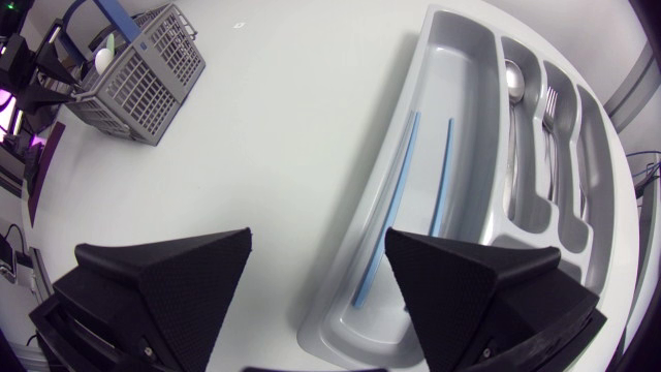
the spoon at pixel (513, 83) depth from viewpoint = 18.9 cm
the basket at pixel (135, 76) camera depth = 18.0 cm
closer: the spot at (415, 357) or the spot at (238, 224) = The spot at (415, 357)
